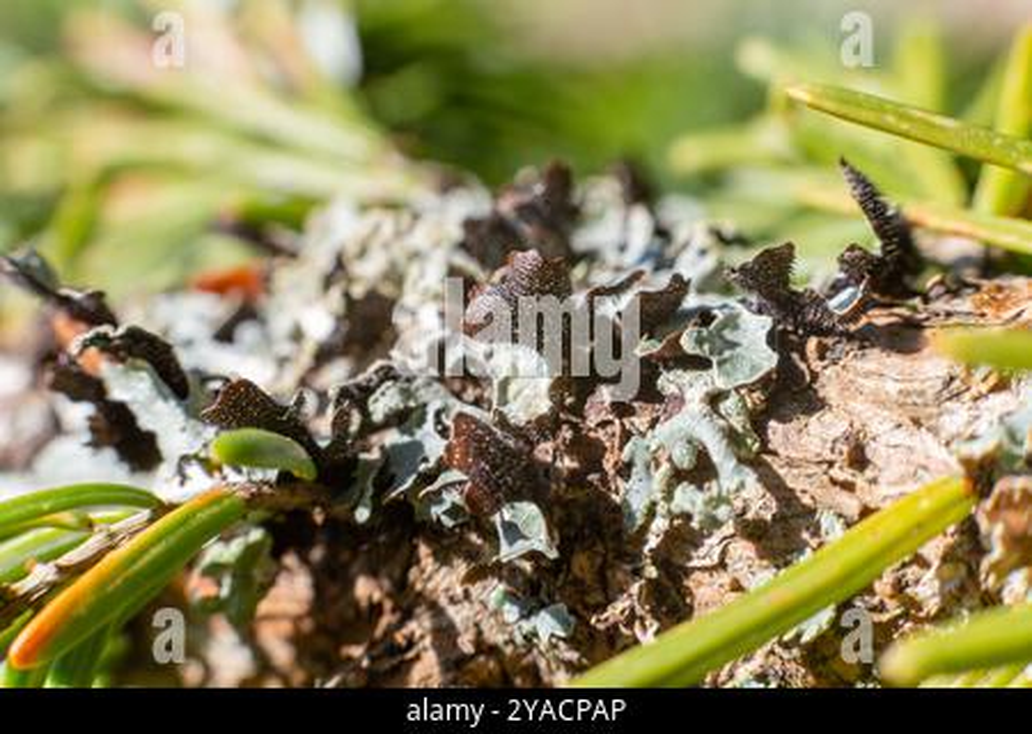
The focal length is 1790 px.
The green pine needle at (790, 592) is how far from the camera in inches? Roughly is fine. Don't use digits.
two inches

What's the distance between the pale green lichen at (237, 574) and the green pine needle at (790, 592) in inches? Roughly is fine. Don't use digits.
one inch

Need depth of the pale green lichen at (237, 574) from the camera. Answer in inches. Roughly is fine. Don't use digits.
three inches

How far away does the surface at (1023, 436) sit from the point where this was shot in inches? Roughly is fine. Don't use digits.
two inches

